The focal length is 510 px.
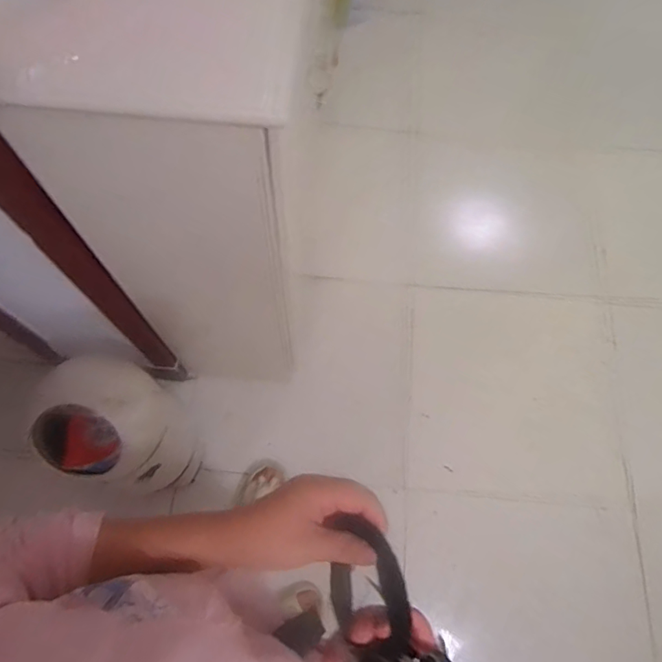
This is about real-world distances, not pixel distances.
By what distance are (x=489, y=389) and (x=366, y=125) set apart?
945 mm

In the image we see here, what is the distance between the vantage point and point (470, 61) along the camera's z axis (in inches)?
86.09

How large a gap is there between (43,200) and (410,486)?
108.3 cm

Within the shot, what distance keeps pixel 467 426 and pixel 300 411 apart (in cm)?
47.6

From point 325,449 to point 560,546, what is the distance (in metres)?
0.69

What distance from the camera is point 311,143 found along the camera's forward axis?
1503mm

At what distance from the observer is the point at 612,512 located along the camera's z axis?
4.588 ft

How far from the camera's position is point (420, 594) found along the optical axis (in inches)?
52.12

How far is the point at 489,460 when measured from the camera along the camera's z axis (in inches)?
55.12

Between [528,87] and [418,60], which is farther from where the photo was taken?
[528,87]

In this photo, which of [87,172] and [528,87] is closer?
[87,172]

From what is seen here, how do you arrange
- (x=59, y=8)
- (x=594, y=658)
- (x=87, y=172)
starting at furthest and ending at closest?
(x=594, y=658)
(x=87, y=172)
(x=59, y=8)

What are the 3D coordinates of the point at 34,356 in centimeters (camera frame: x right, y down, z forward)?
(-88.0, 7.6, 150.6)

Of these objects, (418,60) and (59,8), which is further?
(418,60)

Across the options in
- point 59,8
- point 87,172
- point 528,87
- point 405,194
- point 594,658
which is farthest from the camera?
point 528,87

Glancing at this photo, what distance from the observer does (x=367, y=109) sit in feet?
5.63

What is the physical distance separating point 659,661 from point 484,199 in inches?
59.78

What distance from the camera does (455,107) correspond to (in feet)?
6.80

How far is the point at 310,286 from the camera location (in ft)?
4.91

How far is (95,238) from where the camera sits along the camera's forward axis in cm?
82.7

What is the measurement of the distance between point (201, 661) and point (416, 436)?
3.866 feet

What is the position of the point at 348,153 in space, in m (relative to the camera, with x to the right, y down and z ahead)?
(0.054, -0.563, 1.606)

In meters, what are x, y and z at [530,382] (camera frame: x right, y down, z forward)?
(0.572, 0.147, 1.451)
